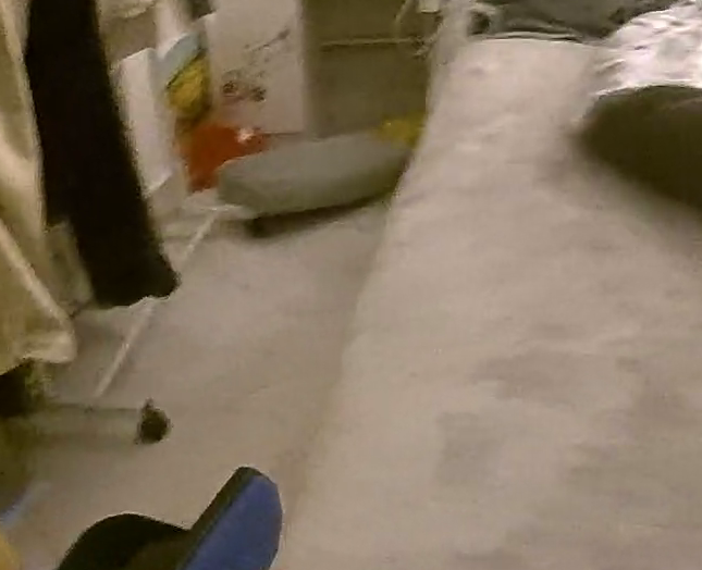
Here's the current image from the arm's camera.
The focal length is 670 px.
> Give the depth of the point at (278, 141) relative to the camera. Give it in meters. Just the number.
1.906
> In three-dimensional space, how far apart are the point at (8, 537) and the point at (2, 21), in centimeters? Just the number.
69.8
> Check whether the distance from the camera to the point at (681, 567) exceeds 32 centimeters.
no
